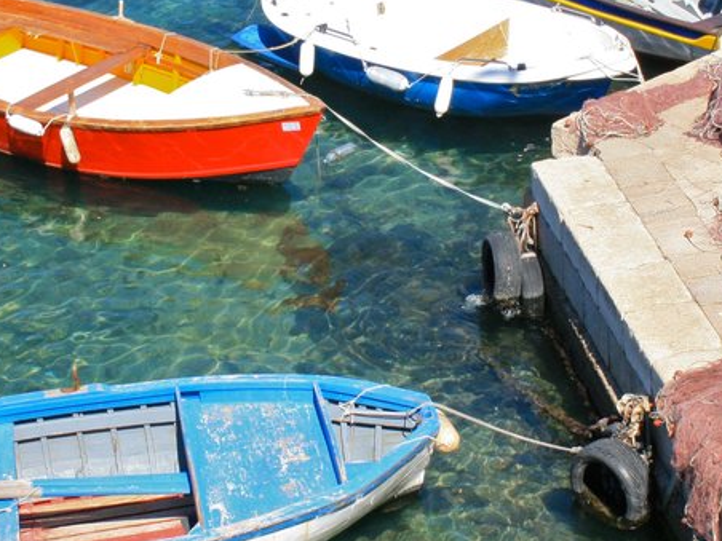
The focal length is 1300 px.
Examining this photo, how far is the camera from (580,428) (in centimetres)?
1243

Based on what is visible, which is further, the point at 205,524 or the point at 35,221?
the point at 35,221

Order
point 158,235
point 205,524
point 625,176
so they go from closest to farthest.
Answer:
point 205,524 → point 625,176 → point 158,235

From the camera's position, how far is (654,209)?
41.2 ft

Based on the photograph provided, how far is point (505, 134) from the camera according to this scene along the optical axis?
55.2 feet

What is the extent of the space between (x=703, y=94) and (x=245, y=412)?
6314 mm

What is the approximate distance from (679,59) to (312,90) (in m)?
4.91

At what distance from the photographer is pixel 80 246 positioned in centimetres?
1521

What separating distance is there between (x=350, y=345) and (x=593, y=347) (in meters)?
2.61

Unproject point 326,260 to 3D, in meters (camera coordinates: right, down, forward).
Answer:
(-0.39, -0.11, 14.83)

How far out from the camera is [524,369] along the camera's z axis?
1318cm

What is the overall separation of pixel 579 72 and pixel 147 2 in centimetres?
802

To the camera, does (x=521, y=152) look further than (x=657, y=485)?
Yes

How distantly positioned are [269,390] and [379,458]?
3.80ft

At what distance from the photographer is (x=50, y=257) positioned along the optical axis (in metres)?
15.0

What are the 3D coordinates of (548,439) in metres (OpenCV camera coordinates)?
(1.75, 1.58, 12.34)

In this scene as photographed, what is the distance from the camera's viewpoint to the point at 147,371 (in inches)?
524

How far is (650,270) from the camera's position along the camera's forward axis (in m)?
11.8

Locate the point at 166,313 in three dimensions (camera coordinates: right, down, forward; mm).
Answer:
(-2100, 464, 14109)

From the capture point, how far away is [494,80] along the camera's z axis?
625 inches

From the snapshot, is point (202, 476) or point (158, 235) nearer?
point (202, 476)

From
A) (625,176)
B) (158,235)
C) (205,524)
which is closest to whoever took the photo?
(205,524)

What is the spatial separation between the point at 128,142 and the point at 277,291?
8.78 feet
